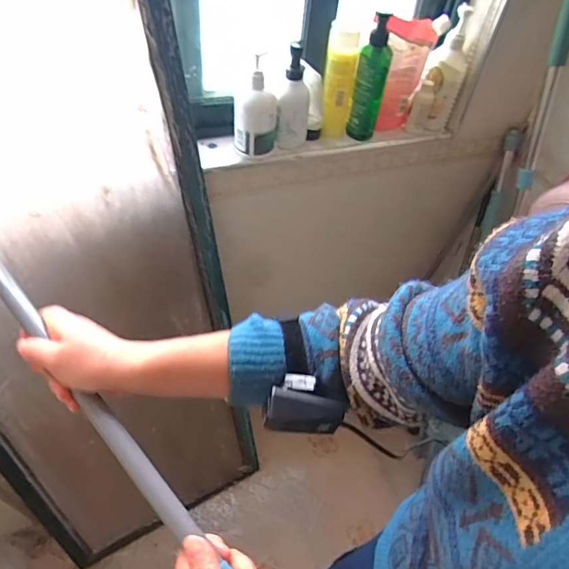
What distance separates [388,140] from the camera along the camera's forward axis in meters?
0.976

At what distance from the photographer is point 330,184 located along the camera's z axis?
1.005 meters

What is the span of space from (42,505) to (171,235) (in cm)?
75.9

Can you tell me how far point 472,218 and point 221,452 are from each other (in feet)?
3.268

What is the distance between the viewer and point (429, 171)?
1081mm

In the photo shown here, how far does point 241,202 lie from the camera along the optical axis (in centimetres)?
95.7

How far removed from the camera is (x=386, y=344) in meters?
0.367

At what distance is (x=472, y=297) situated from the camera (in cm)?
28.7

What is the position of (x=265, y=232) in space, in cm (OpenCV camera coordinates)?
(-4.4, -11.9, 103.2)

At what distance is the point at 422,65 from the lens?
0.945m

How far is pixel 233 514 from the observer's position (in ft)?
4.383

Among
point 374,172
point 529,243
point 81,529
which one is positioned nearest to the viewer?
point 529,243

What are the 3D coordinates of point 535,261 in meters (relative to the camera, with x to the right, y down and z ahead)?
(0.130, -0.012, 0.236)

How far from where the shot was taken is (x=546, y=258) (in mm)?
234

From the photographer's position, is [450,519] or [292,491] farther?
[292,491]

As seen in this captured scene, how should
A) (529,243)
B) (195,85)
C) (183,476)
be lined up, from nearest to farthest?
(529,243)
(195,85)
(183,476)

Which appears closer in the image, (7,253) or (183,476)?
(7,253)

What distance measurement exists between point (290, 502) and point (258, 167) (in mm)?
1021

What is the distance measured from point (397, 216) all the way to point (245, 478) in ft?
2.962

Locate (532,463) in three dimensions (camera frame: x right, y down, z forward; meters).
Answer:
(0.138, 0.100, 0.254)

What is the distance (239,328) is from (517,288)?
0.251m

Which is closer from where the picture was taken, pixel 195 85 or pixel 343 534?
pixel 195 85

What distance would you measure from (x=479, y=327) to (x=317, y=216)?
31.49 inches
